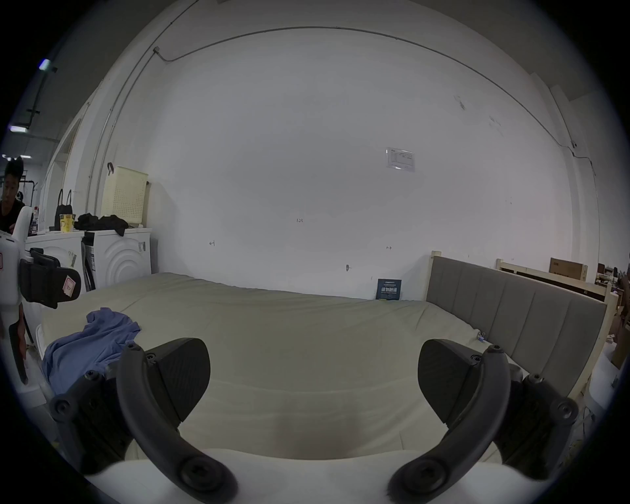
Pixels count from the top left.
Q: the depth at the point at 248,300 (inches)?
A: Around 36.5 inches.
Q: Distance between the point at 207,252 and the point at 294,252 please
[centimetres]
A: Somewhere around 66.7 centimetres.
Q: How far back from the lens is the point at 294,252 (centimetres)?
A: 121.5 centimetres from the camera.
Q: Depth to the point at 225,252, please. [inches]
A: The camera is 48.5 inches from the point at 225,252.
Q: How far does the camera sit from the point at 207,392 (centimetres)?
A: I'd estimate 31.2 centimetres.
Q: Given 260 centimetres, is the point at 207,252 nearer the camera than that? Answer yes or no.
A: Yes
